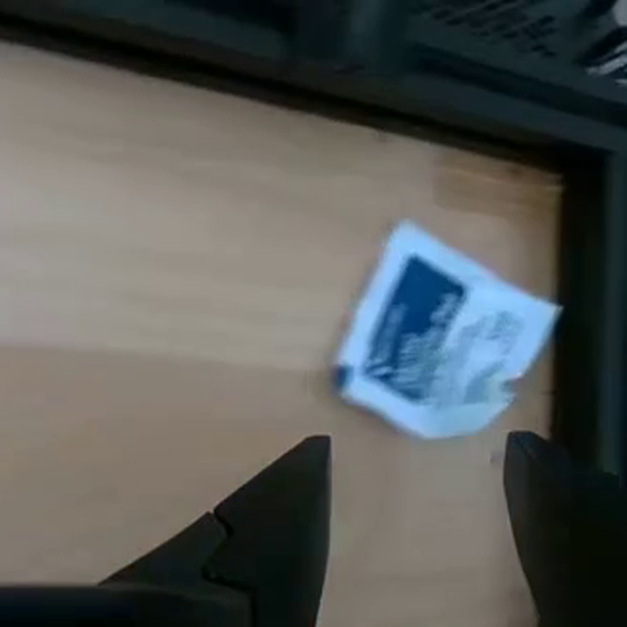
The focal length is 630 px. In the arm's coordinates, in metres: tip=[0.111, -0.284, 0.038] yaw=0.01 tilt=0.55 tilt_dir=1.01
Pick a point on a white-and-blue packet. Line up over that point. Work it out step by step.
White-and-blue packet: at (440, 357)
Going straight down, the gripper lands at: (342, 444)
Error right in the image ≈ 0.025 m
Error up in the image ≈ 0.022 m
Image right, in the arm's axes = (cos(yaw), sin(yaw)) = (cos(0.01), sin(0.01)) = (1.000, 0.010)
Image up, in the arm's axes = (-sin(yaw), cos(yaw)) = (-0.010, 1.000)
Move = error right × image right + error up × image up = 0.025 × (1.000, 0.010) + 0.022 × (-0.010, 1.000) = (0.025, 0.022) m
Goal = tip + move = (0.111, -0.284) + (0.025, 0.022) = (0.136, -0.262) m
Length of the move = √(0.025² + 0.022²) = 0.033 m
Already lined up (within 0.02 m)? 0.033 ≥ 0.02, so no
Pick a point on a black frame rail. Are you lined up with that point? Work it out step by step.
Black frame rail: at (614, 367)
Going straight down, the gripper lands at: (342, 444)
Error right in the image ≈ 0.069 m
Error up in the image ≈ 0.019 m
Image right, in the arm's axes = (cos(yaw), sin(yaw)) = (cos(0.01), sin(0.01)) = (1.000, 0.010)
Image up, in the arm's axes = (-sin(yaw), cos(yaw)) = (-0.010, 1.000)
Move = error right × image right + error up × image up = 0.069 × (1.000, 0.010) + 0.019 × (-0.010, 1.000) = (0.069, 0.020) m
Goal = tip + move = (0.111, -0.284) + (0.069, 0.020) = (0.180, -0.264) m
Length of the move = √(0.069² + 0.020²) = 0.072 m
Lined up (within 0.02 m)? 0.072 ≥ 0.02, so no
